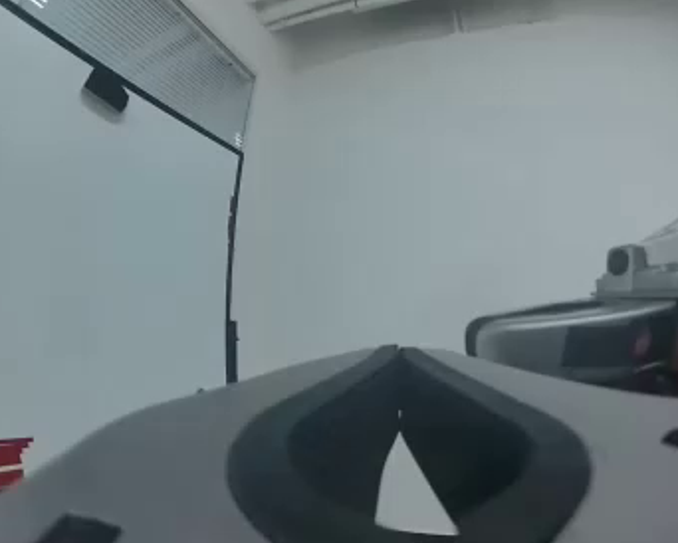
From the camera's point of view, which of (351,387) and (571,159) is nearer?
(351,387)

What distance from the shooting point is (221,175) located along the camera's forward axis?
93.9cm

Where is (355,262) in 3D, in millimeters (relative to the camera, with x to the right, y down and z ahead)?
(79, -41, 1434)

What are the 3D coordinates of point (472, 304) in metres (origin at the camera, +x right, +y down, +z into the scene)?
(0.565, 0.158, 1.218)

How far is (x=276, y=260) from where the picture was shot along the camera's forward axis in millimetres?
1614

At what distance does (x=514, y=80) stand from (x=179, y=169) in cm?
154.7

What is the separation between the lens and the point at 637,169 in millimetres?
899

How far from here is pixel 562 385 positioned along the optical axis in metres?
0.07

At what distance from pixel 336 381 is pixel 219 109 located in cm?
154.4

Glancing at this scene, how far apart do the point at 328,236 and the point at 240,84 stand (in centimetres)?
93.5

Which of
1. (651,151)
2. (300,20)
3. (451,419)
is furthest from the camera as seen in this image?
(300,20)

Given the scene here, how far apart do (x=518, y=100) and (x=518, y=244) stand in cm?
74.3

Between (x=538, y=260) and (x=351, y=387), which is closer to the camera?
(x=351, y=387)

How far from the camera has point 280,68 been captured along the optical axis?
1601 mm

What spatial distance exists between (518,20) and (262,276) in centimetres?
208.1

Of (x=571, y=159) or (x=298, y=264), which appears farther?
(x=298, y=264)

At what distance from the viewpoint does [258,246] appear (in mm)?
1639

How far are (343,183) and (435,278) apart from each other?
0.66 metres

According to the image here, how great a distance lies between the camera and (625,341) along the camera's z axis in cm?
10.4

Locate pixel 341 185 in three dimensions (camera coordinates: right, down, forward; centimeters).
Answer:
(0.8, -43.6, 148.6)

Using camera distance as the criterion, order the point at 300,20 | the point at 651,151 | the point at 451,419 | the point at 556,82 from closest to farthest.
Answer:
the point at 451,419 < the point at 651,151 < the point at 556,82 < the point at 300,20

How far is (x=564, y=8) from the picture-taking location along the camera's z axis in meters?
0.99

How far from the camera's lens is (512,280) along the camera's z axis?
115.2cm
